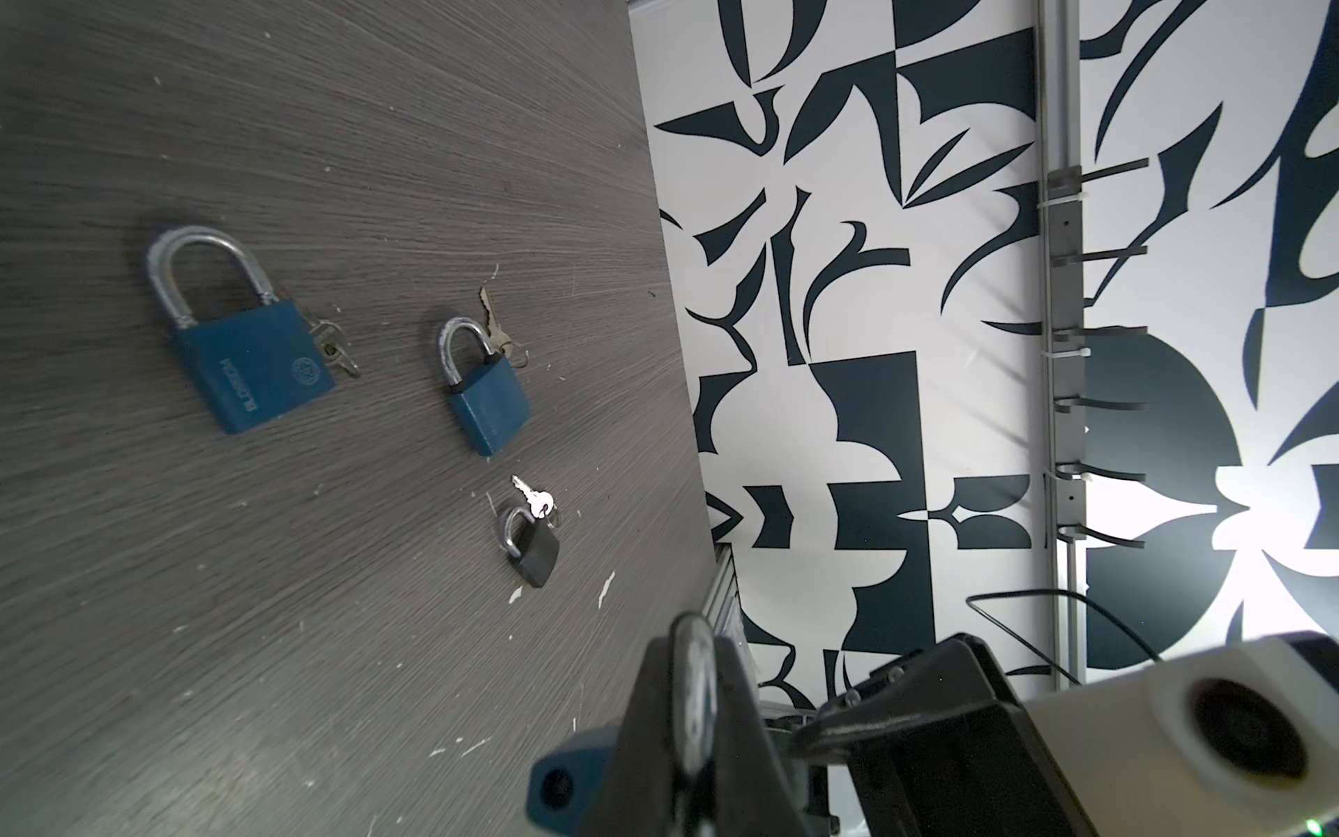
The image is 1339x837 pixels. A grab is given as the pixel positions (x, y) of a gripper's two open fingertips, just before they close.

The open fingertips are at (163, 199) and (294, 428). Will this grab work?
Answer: Yes

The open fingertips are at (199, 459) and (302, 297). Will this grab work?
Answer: No

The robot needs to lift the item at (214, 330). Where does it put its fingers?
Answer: [[240, 213], [247, 465]]

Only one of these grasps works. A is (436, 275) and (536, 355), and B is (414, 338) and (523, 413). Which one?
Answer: B

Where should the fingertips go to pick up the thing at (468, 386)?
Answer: [[421, 416], [517, 365]]

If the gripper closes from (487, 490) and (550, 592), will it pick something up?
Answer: Yes

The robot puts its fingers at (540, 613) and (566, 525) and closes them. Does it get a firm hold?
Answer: No

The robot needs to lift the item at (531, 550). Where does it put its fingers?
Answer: [[508, 601], [543, 492]]

